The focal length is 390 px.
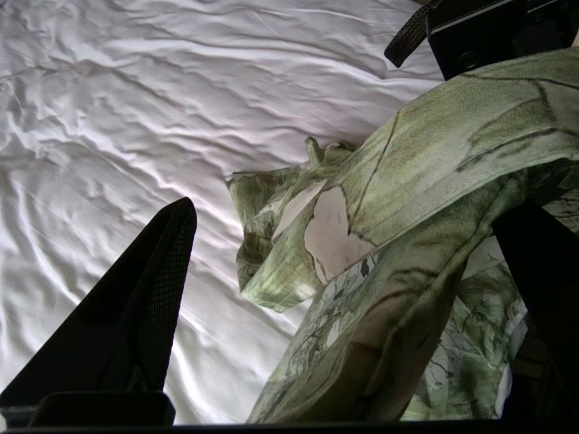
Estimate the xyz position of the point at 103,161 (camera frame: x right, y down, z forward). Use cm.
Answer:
(-27.3, -8.2, 58.6)

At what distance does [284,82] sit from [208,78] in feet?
0.412

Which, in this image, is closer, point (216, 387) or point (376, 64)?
point (216, 387)

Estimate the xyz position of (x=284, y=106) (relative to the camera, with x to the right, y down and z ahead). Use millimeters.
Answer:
(-6, -168, 600)

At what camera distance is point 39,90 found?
669 mm

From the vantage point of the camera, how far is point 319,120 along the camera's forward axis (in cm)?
58.7

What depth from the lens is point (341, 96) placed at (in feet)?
1.983

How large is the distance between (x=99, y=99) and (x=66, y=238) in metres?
0.247

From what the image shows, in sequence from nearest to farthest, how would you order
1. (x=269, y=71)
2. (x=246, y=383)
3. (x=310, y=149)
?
(x=246, y=383), (x=310, y=149), (x=269, y=71)

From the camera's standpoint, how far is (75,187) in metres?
0.564

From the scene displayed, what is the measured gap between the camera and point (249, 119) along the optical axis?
598 mm

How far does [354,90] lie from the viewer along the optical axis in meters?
0.608

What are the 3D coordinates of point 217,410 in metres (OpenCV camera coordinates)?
(-0.076, 0.206, 0.411)

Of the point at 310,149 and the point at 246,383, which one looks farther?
the point at 310,149

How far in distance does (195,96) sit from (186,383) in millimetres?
421

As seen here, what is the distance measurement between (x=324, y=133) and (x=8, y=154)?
19.06 inches

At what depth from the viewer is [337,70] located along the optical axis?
622 millimetres

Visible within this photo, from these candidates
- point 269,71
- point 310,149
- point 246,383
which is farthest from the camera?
point 269,71

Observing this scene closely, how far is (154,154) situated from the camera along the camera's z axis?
584 mm

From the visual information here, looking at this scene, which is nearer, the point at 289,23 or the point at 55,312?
the point at 55,312

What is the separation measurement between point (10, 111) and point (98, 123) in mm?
163

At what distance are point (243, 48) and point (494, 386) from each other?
0.614 meters

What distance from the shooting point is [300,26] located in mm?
680
